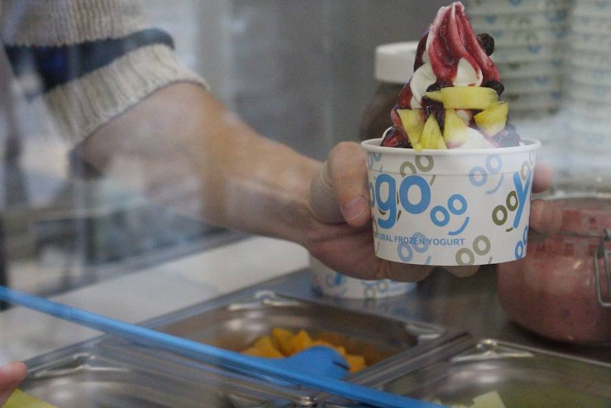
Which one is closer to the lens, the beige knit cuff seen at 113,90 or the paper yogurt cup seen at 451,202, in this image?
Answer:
paper yogurt cup
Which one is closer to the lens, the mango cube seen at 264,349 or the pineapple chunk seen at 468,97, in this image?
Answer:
pineapple chunk
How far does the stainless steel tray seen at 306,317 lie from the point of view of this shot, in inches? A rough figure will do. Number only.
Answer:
34
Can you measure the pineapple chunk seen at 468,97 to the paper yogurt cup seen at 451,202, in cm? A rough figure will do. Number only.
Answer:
5
